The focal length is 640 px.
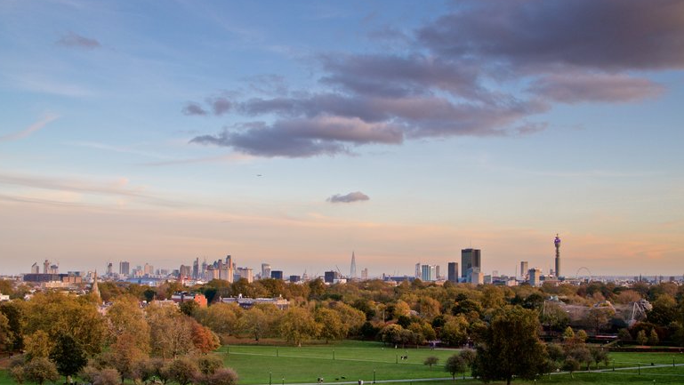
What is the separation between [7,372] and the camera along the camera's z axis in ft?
261

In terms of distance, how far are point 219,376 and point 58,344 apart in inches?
944

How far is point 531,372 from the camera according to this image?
6651 centimetres

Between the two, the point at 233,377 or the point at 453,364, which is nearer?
the point at 233,377

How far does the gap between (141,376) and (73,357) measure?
1346cm

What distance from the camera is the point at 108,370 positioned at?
64630 mm

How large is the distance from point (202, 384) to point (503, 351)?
104 ft

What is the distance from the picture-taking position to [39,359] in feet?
220

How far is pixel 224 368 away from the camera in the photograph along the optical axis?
6476 centimetres

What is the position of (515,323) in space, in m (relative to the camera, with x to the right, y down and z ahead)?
(19.20, 14.50, 69.46)

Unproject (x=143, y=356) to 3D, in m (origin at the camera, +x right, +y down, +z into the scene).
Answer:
(-23.07, 19.11, 74.09)

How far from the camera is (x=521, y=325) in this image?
6943 cm

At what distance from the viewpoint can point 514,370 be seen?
6699cm

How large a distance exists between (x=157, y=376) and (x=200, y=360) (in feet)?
18.2

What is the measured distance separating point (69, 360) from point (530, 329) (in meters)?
52.5

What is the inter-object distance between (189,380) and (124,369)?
1099 centimetres

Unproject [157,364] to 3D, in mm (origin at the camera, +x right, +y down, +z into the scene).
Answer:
(-19175, 17943, 66269)

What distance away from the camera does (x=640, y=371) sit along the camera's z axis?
75.9m

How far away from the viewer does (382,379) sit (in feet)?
247
